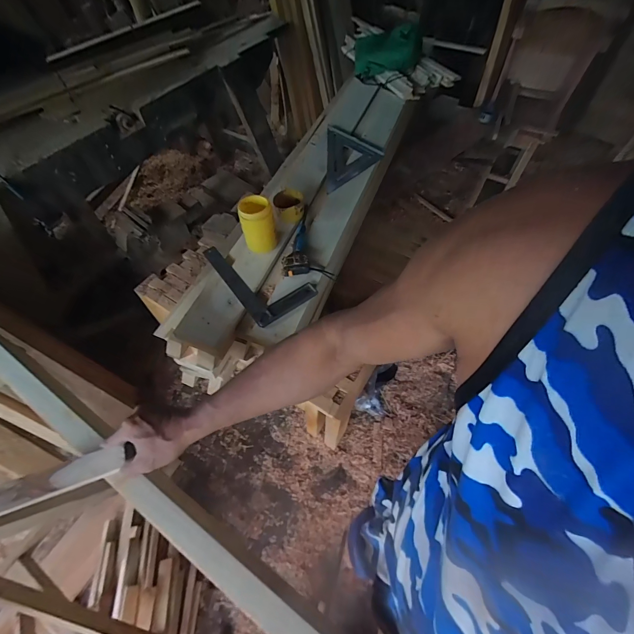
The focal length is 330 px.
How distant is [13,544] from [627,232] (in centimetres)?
177.0

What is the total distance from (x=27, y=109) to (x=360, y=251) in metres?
1.36

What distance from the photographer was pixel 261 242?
3.203 ft

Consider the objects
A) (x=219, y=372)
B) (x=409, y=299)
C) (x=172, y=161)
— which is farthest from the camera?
(x=172, y=161)

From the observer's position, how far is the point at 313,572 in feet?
3.75

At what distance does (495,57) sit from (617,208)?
5.847ft

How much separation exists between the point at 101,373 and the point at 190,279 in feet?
1.75

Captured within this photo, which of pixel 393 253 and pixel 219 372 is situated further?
pixel 393 253

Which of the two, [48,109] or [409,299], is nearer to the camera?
[409,299]

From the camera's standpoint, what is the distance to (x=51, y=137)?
50.58 inches

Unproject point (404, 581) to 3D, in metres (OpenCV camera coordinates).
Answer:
(0.091, 0.276, 0.347)

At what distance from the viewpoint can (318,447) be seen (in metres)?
1.37

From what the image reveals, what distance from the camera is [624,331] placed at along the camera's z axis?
15.4 cm

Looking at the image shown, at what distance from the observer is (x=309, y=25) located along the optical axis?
215.7 centimetres

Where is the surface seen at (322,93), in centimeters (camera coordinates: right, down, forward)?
(3.9, -154.7, 229.3)

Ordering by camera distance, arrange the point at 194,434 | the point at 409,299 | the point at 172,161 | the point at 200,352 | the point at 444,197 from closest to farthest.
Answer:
1. the point at 409,299
2. the point at 194,434
3. the point at 200,352
4. the point at 444,197
5. the point at 172,161

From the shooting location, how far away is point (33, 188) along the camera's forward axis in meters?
1.20

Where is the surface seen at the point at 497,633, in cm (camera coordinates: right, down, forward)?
(12.9, 22.6, 23.6)

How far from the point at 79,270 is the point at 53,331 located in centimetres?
27.2

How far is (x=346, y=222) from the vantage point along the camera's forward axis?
1.05 m

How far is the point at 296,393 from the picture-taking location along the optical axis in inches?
17.97

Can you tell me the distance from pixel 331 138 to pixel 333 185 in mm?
266

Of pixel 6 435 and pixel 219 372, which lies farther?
pixel 6 435
